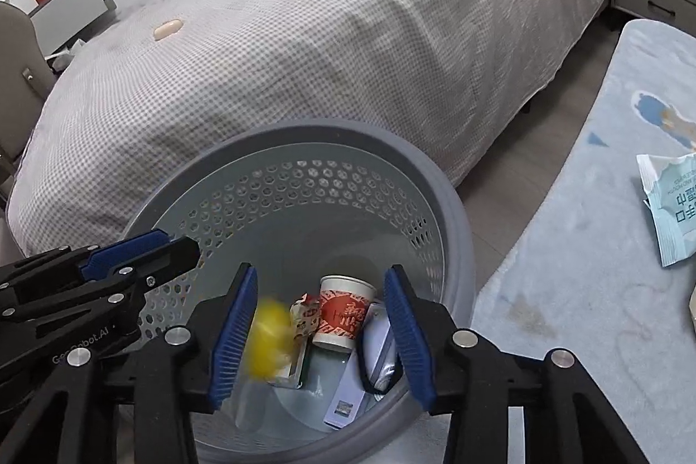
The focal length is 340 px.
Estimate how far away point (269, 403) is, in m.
0.36
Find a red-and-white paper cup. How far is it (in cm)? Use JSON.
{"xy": [346, 296], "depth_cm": 37.9}
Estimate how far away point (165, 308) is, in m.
0.27
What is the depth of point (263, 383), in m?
0.38
